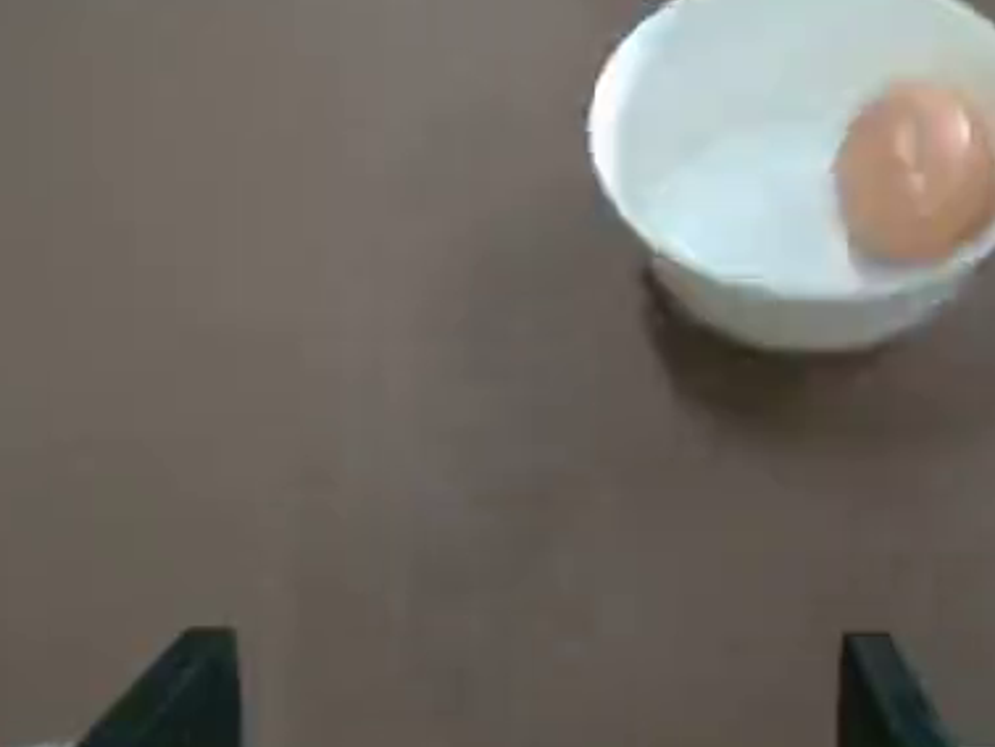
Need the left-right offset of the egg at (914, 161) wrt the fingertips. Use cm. About 9.0cm to the right.
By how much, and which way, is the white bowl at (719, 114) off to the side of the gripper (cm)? Something like 4.0cm to the right.
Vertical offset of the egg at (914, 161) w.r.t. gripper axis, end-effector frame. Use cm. 7.6cm up relative to the gripper axis.
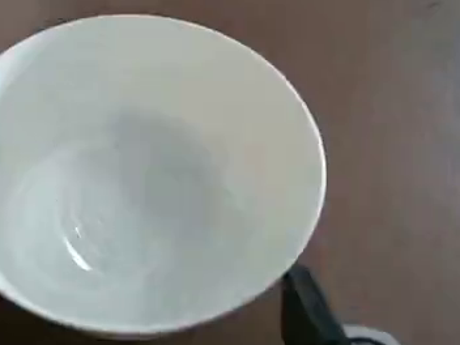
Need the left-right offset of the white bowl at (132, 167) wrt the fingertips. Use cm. About 0.3cm to the left.
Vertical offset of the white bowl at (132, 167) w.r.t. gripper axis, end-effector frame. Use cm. 2.6cm up relative to the gripper axis.
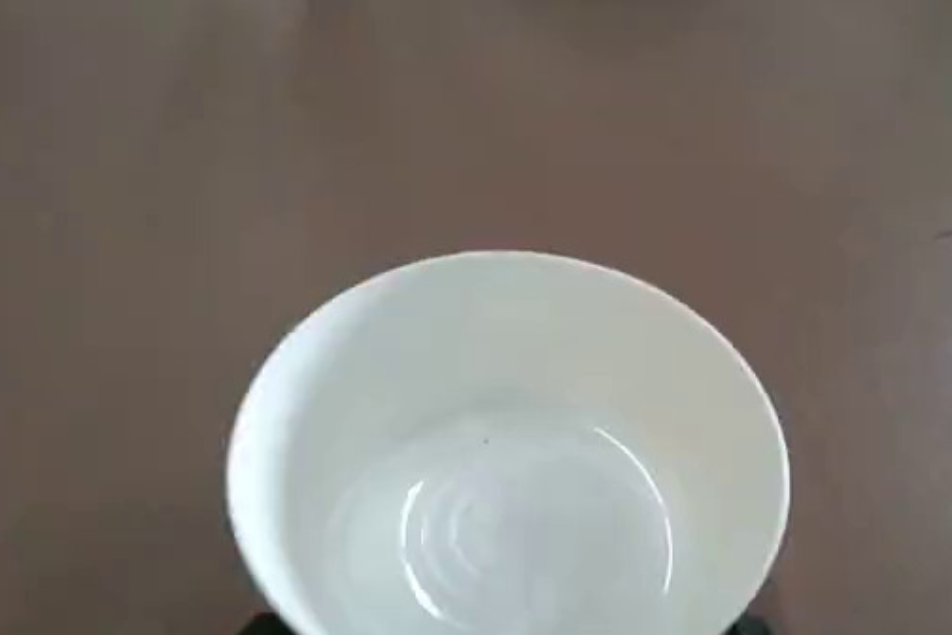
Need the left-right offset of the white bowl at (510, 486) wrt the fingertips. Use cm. About 0.4cm to the left.
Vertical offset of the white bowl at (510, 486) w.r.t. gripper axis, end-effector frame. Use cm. 2.0cm up relative to the gripper axis.
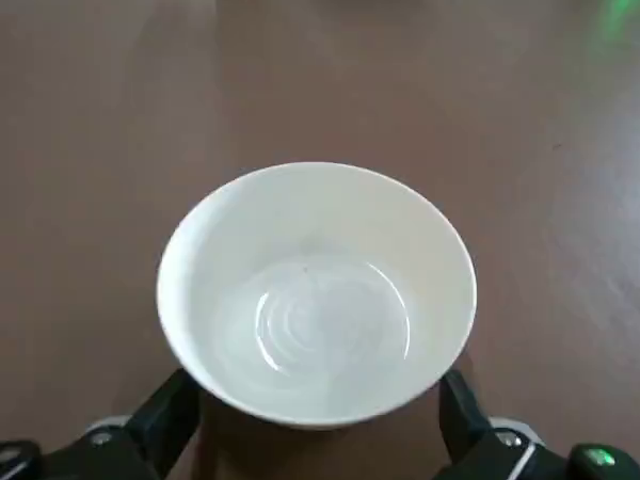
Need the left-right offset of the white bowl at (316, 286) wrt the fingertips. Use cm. About 0.4cm to the left.
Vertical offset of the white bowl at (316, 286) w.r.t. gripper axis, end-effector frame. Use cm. 2.7cm up relative to the gripper axis.
